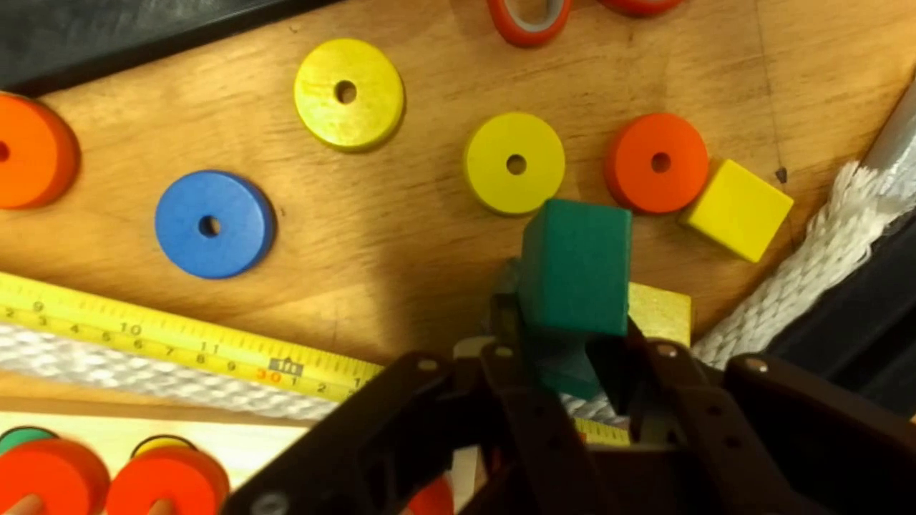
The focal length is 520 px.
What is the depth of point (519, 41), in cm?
18.3
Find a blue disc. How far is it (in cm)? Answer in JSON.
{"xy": [215, 213], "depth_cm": 17.9}
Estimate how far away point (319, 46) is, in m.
0.175
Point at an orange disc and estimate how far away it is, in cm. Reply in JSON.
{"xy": [656, 165], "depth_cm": 19.3}
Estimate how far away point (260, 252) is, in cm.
18.3
